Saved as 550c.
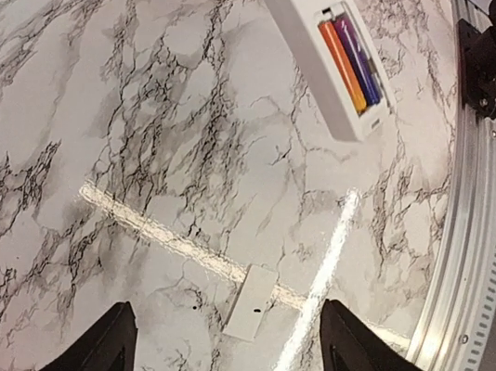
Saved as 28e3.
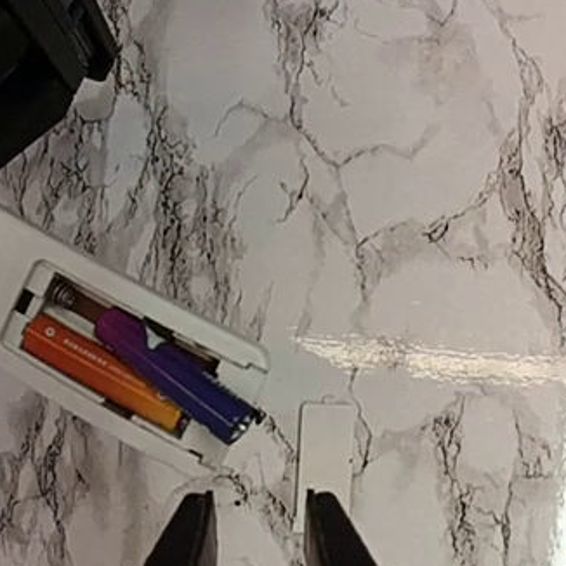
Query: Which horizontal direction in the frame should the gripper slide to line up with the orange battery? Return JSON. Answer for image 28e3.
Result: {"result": "left"}
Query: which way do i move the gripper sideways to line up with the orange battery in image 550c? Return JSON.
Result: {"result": "right"}
